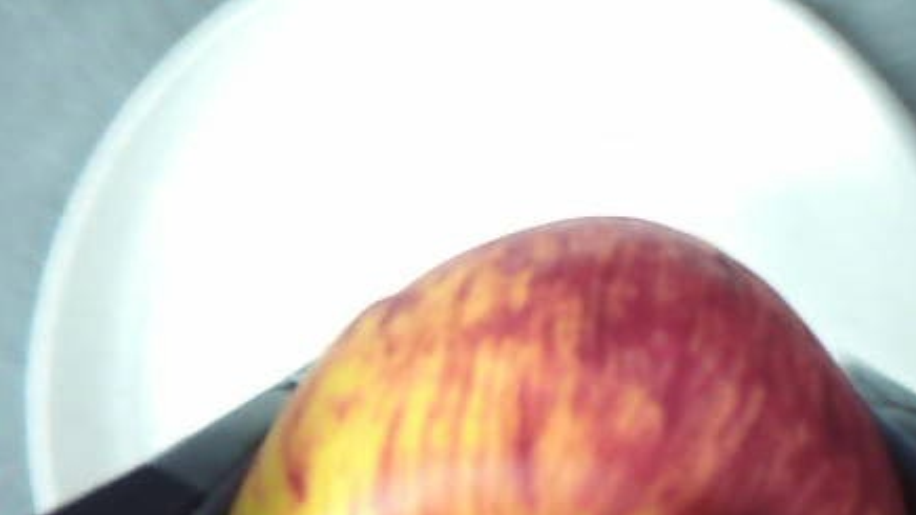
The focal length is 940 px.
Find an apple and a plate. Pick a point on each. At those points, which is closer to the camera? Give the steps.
Apple: at (589, 425), depth ≈ 7.4 cm
Plate: at (448, 83), depth ≈ 21.9 cm
Comparison: 7.4 < 21.9
Closer to the camera: apple
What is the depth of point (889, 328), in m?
0.199
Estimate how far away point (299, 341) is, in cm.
21.7
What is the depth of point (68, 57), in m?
0.242
